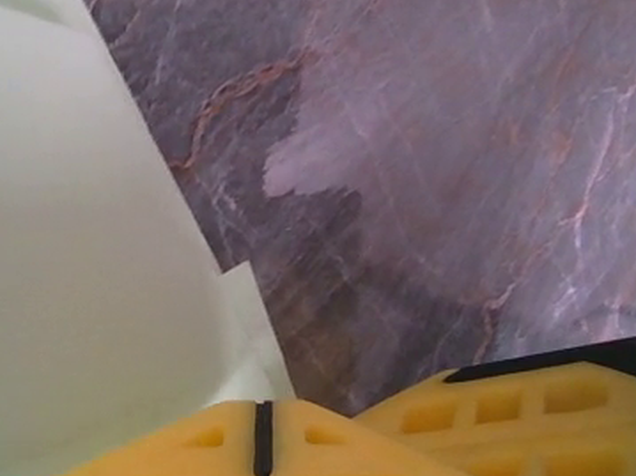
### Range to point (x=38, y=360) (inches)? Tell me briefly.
3.4 inches, roughly.

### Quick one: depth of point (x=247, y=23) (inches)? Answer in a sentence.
It's 4.0 inches away.

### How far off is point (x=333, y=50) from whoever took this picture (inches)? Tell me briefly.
Roughly 4.6 inches.

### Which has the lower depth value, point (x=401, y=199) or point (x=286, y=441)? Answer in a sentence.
The closer one is point (x=286, y=441).

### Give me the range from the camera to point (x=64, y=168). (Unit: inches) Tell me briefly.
Maybe 3.3 inches.

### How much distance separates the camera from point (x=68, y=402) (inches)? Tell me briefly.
Estimated at 3.6 inches.

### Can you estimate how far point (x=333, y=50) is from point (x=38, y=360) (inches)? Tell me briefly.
About 2.6 inches.

